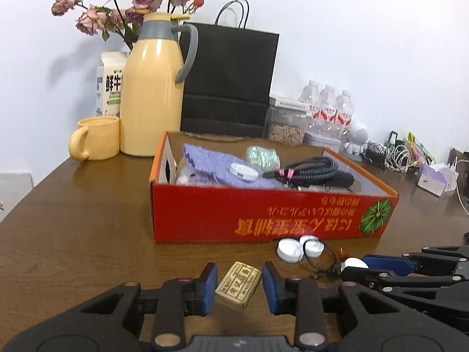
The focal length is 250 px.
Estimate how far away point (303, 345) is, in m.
0.06
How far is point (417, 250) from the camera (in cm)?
32.0
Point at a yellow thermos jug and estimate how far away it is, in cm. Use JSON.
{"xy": [152, 96], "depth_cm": 43.4}
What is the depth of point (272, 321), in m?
0.19
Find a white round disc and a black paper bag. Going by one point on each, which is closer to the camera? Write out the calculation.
White round disc: at (243, 170), depth ~ 33.6 cm
Black paper bag: at (228, 82), depth ~ 58.0 cm
Compare the depths: 33.6 < 58.0
Closer to the camera: white round disc
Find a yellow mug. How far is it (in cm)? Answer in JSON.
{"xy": [95, 138], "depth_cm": 42.0}
